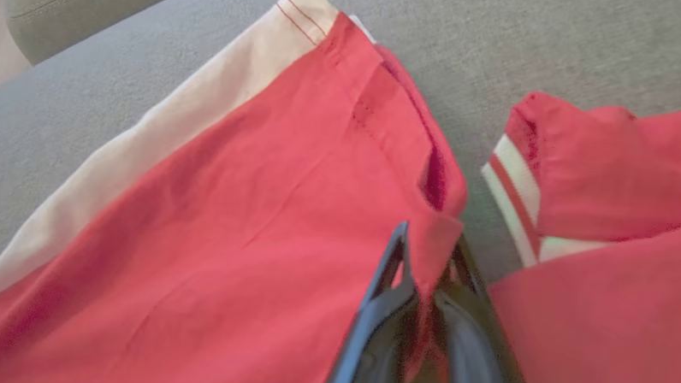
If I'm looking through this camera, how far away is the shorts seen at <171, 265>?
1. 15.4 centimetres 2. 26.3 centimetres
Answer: 1.
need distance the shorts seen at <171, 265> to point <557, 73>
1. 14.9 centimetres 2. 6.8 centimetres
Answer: 1.
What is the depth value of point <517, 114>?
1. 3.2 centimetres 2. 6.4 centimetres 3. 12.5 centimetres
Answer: 3.
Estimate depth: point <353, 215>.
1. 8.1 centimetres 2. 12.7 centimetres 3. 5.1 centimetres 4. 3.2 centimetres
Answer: 2.
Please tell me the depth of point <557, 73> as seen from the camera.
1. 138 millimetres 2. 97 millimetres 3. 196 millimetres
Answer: 1.
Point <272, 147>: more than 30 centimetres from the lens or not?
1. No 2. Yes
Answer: 1.
